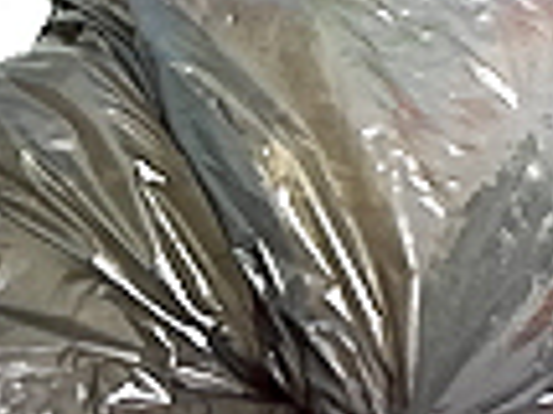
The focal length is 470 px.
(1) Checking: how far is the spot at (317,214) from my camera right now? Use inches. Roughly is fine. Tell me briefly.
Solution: About 4 inches from the camera.
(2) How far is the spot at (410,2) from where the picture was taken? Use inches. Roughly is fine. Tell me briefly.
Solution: Close to 5 inches.
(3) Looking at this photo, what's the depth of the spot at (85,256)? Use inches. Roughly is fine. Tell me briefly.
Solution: About 5 inches from the camera.
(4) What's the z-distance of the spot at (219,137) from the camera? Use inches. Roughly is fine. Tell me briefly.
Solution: Approximately 5 inches.
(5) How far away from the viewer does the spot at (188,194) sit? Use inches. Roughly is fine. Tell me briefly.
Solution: 5 inches, roughly.
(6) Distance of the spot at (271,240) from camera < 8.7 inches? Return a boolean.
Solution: True
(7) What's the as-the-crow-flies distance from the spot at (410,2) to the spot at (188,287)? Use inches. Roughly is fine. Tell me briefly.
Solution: Around 4 inches, point to point.
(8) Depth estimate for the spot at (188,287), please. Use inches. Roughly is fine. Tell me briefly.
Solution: I'd estimate 5 inches.
